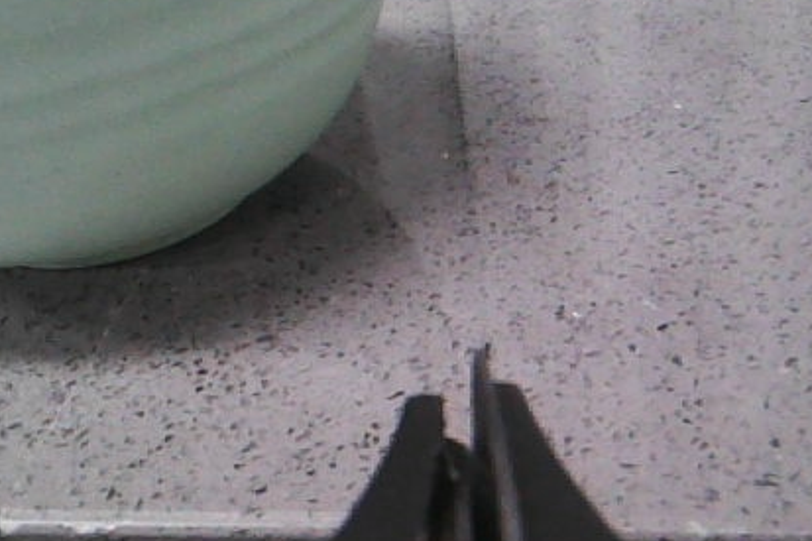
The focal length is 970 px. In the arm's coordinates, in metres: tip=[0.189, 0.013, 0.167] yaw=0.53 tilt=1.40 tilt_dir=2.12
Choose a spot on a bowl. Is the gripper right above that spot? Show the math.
Bowl: pixel (103, 4)
Spot straight below the gripper: below the image
Gap right in the image ≈ -0.063 m
Gap up in the image ≈ 0.089 m
Image right, in the arm's axes = (cos(yaw), sin(yaw)) = (cos(0.53), sin(0.53)) = (0.863, 0.506)
Image up, in the arm's axes = (-sin(yaw), cos(yaw)) = (-0.506, 0.863)
Move = gap right × image right + gap up × image up = -0.063 × (0.863, 0.506) + 0.089 × (-0.506, 0.863) = (-0.099, 0.045) m
Target = tip + move = (0.189, 0.013) + (-0.099, 0.045) = (0.090, 0.058) m
Distance to move = √((-0.099)² + 0.045²) = 0.109 m
Lined up (within 0.02 m)? 0.109 ≥ 0.02, so no
